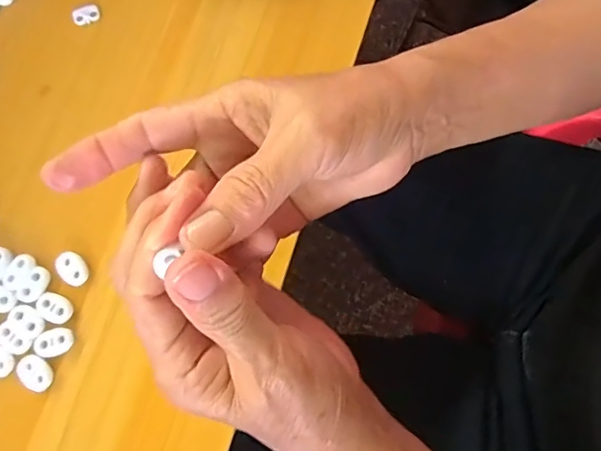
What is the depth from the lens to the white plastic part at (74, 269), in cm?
30.2
